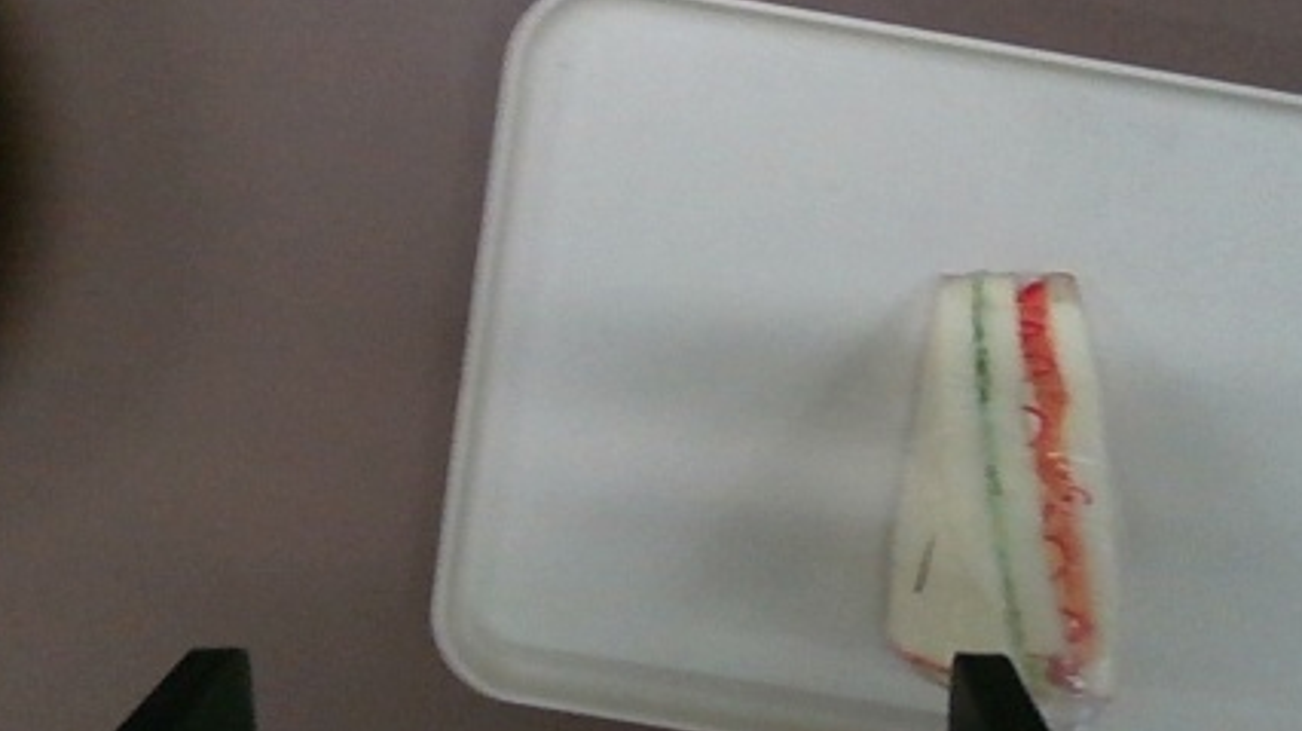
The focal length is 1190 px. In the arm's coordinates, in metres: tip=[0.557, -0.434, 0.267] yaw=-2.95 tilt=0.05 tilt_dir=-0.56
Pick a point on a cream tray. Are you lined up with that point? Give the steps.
Cream tray: pixel (692, 304)
Going straight down, the gripper lands at: (687, 334)
Error right in the image ≈ 0.001 m
Error up in the image ≈ 0.012 m
Image right, in the arm's axes = (cos(yaw), sin(yaw)) = (cos(-2.95), sin(-2.95)) = (-0.982, -0.190)
Image up, in the arm's axes = (-sin(yaw), cos(yaw)) = (0.190, -0.982)
Move = error right · image right + error up · image up = 0.001 · (-0.982, -0.190) + 0.012 · (0.190, -0.982) = (0.001, -0.012) m
New position = tip + move = (0.557, -0.434) + (0.001, -0.012) = (0.558, -0.446) m
Distance to move = √(0.001² + (-0.012)²) = 0.012 m
Lined up (within 0.02 m)? 0.012 < 0.02, so yes
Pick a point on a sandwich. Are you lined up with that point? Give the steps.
Sandwich: pixel (1019, 506)
Going straight down, the gripper lands at: (687, 334)
Error right in the image ≈ 0.118 m
Error up in the image ≈ -0.062 m
Image right, in the arm's axes = (cos(yaw), sin(yaw)) = (cos(-2.95), sin(-2.95)) = (-0.982, -0.190)
Image up, in the arm's axes = (-sin(yaw), cos(yaw)) = (0.190, -0.982)
Move = error right · image right + error up · image up = 0.118 · (-0.982, -0.190) + (-0.062) · (0.190, -0.982) = (-0.128, 0.038) m
New position = tip + move = (0.557, -0.434) + (-0.128, 0.038) = (0.429, -0.396) m
Distance to move = √((-0.128)² + 0.038²) = 0.134 m
Lined up (within 0.02 m)? 0.134 ≥ 0.02, so no
